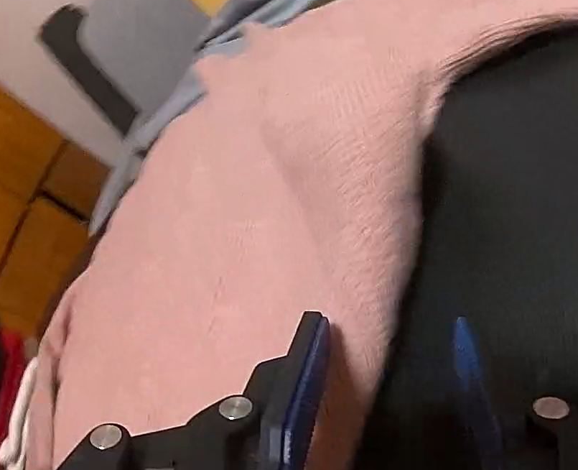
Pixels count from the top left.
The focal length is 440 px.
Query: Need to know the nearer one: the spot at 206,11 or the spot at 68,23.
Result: The spot at 206,11.
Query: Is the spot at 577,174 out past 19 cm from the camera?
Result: Nope.
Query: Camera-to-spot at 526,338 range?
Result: Around 11.5 cm.
